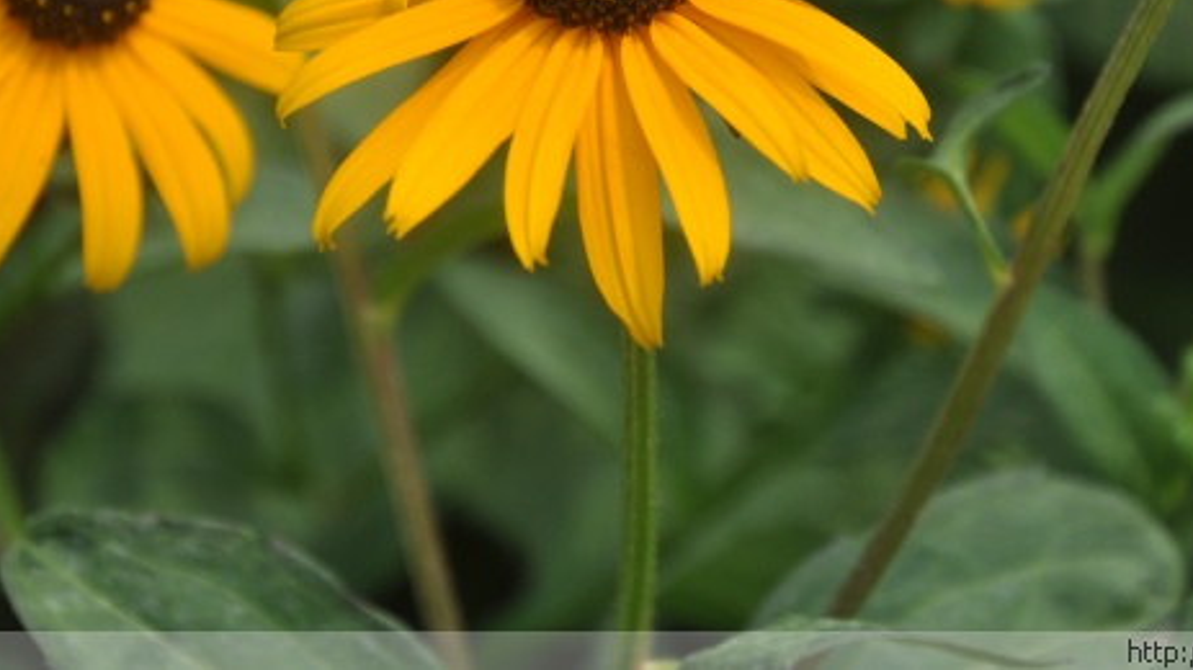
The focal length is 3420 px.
> Would you mind estimating how wide the yellow petal at (x=622, y=212) is?
roughly 0.007 m
> From end to end, how long is the yellow petal at (x=622, y=212)?
roughly 0.026 m
> How long would a straight line from the yellow petal at (x=622, y=212) to the flower stem at (x=1044, y=233) be?
roughly 0.042 m
